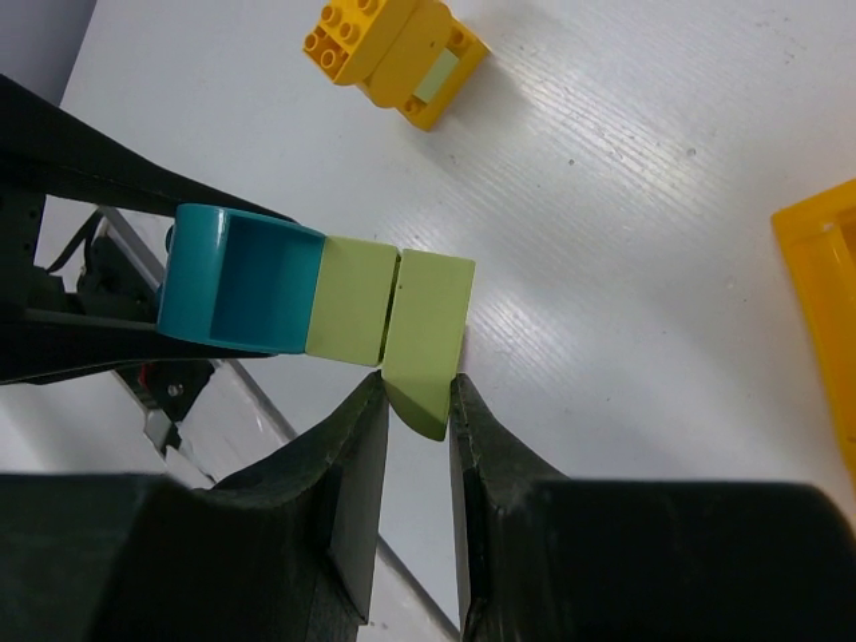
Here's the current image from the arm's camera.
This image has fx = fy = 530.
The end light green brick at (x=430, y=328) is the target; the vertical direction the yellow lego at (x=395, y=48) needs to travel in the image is down.
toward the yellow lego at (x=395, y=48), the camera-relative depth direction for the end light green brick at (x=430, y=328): farther
